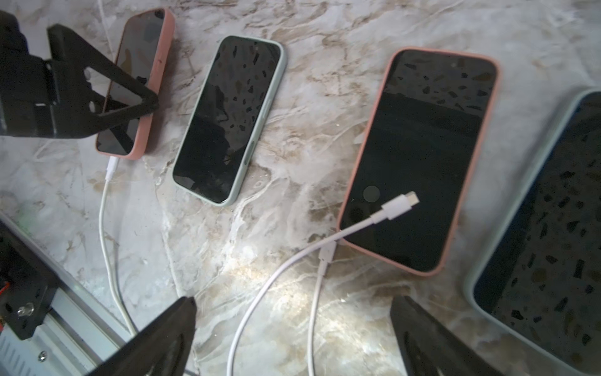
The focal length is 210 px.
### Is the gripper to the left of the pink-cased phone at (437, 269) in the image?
Yes

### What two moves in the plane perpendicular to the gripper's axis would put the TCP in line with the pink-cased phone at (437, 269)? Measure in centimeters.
9.2 cm right, 2.0 cm down

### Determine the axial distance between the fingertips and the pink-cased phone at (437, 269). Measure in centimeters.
4.0 cm

